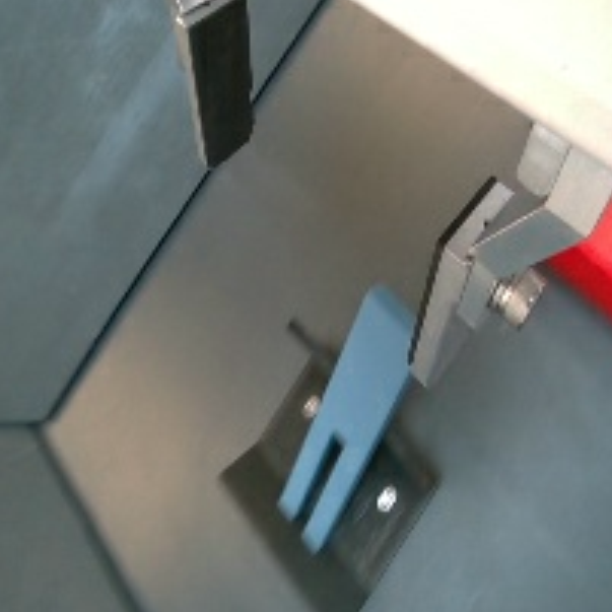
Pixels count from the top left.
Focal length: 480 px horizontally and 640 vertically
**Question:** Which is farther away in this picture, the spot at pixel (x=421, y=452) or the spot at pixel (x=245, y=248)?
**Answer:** The spot at pixel (x=245, y=248)

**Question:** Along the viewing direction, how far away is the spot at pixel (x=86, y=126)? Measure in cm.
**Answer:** 40.7 cm

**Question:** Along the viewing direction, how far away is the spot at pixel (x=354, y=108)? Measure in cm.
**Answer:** 41.8 cm

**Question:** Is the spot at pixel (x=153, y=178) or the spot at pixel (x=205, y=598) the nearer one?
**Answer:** The spot at pixel (x=205, y=598)

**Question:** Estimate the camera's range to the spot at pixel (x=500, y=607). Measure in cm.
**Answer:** 31.5 cm

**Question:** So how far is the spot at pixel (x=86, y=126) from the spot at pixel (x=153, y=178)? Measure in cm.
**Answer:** 6.3 cm

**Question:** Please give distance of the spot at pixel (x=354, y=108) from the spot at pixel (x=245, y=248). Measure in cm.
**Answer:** 13.2 cm

